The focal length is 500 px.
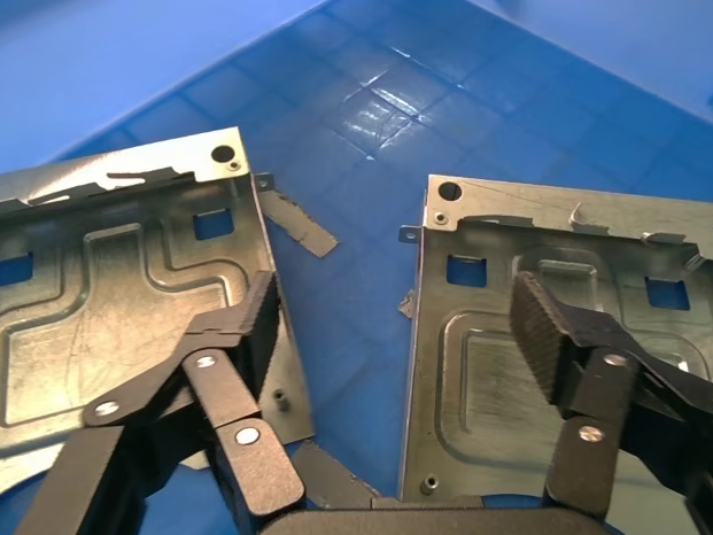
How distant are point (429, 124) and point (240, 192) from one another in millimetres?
107

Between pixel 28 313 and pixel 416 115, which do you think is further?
pixel 416 115

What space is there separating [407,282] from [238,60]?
164 millimetres

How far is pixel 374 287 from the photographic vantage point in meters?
0.217

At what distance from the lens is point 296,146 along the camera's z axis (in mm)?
254

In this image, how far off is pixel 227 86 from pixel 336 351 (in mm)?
162

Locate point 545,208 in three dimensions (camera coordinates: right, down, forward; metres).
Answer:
(0.075, -0.023, 0.196)

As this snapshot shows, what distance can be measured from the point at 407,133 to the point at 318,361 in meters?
0.126

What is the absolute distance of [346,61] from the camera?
280 millimetres

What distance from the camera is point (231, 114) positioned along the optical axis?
265 mm

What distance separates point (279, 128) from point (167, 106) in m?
0.064

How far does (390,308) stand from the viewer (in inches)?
8.37

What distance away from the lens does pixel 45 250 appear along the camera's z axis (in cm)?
20.0

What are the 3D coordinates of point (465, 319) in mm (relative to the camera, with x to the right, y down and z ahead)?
(41, 20, 186)

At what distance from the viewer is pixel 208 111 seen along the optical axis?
26.6 centimetres

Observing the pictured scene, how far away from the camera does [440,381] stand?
0.577 feet

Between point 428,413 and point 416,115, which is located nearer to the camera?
point 428,413

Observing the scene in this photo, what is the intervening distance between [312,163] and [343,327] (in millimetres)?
88

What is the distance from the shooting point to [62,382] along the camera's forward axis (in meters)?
0.177

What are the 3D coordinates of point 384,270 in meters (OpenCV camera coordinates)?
(0.012, 0.001, 0.221)
